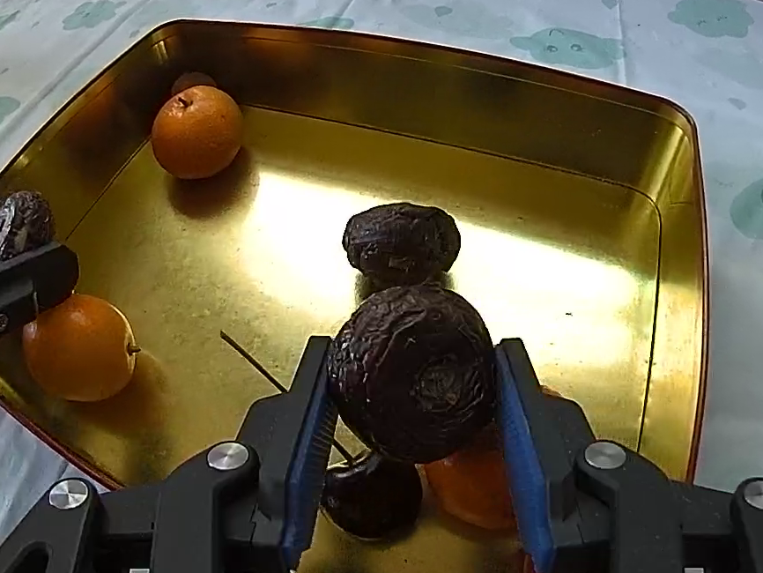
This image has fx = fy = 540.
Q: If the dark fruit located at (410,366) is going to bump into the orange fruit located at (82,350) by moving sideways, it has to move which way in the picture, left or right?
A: Left
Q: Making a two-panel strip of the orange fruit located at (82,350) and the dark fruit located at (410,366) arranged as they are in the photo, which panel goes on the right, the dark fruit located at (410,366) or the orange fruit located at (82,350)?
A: The dark fruit
